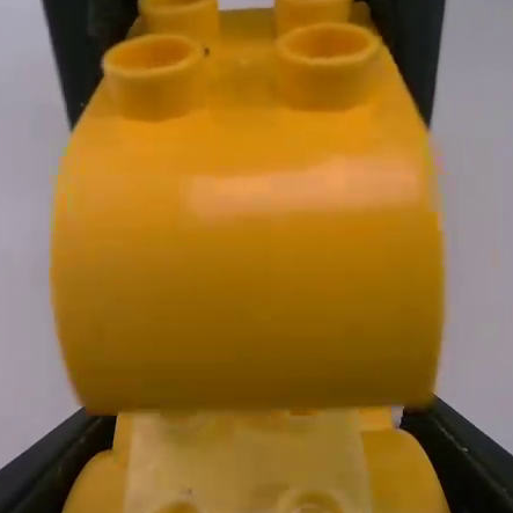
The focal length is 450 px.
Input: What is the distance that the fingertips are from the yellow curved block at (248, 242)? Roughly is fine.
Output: Roughly 0.06 meters.
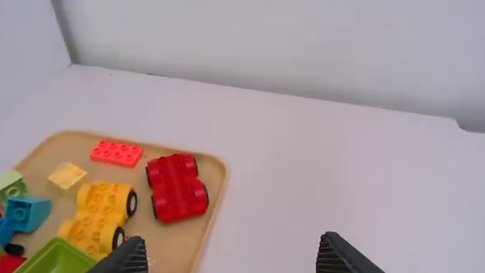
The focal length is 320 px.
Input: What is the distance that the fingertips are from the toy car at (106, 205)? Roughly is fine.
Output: Roughly 0.29 meters.
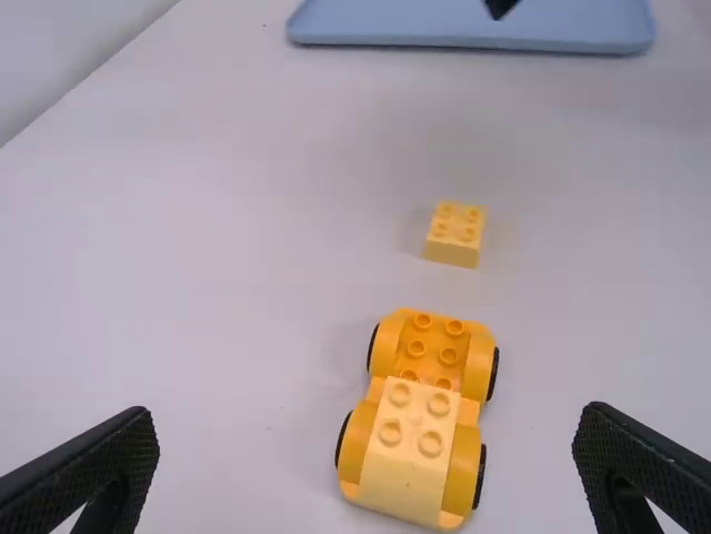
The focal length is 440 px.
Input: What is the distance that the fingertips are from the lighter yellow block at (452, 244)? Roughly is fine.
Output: Roughly 0.18 meters.
